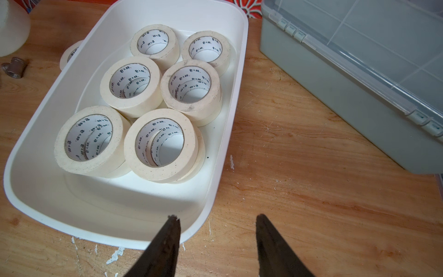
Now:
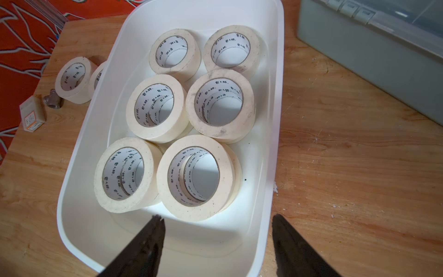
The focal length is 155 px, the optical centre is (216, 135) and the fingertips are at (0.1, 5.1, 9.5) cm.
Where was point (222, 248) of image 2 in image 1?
[179, 215]
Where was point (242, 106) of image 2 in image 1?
[209, 89]
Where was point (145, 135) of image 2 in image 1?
[117, 105]
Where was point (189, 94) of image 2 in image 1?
[165, 76]
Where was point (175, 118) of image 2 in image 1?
[149, 93]
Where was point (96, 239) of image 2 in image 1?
[47, 200]
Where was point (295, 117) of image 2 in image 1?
[253, 111]
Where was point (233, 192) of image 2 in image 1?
[195, 162]
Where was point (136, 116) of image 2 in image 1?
[111, 88]
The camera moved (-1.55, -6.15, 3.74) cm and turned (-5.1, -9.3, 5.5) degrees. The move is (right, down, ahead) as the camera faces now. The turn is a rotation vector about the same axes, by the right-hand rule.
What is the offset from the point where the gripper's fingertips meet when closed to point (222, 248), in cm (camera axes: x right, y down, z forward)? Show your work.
Match in image 1: (179, 215)
Lens distortion: small
With the camera's turn undone = (179, 215) rotated by (5.1, 9.3, -5.5) degrees = (212, 199)
Disparity in y = 199 − 248 = -49 px
Pixels from centre = 199 − 135 = 64 px
Depth = (focal length × move down − pixels from centre × move ahead) ÷ disparity = (155 × (-6.15) − 64 × 3.74) ÷ (-49) = (-953.25 − 239.36) ÷ (-49) = -1192.61 ÷ (-49) = 24.3 cm
Right of the camera ≈ 0.9 cm
Down from the camera ≈ 16.6 cm
Offset = (right, down, depth) − fingertips = (0.9, 16.6, 24.3) − (0.1, 5.1, 9.5) = (0.8, 11.5, 14.8) cm
Is that point where the fingertips would close? no
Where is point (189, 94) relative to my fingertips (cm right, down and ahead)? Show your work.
Match in image 1: (165, 76)
Lens distortion: small
With the camera's turn undone = (165, 76) rotated by (5.1, 9.3, -5.5) degrees = (184, 67)
Disparity in y = 67 − 94 = -27 px
Pixels from centre = 67 − 135 = -68 px
Depth = (focal length × move down − pixels from centre × move ahead) ÷ disparity = (155 × (-6.15) − (-68) × 3.74) ÷ (-27) = (-953.25 − (-254.32)) ÷ (-27) = -698.93 ÷ (-27) = 25.9 cm
Right of the camera ≈ -4.5 cm
Down from the camera ≈ -6.2 cm
Offset = (right, down, depth) − fingertips = (-4.5, -6.2, 25.9) − (0.1, 5.1, 9.5) = (-4.6, -11.3, 16.4) cm
Is that point where the fingertips would close? no
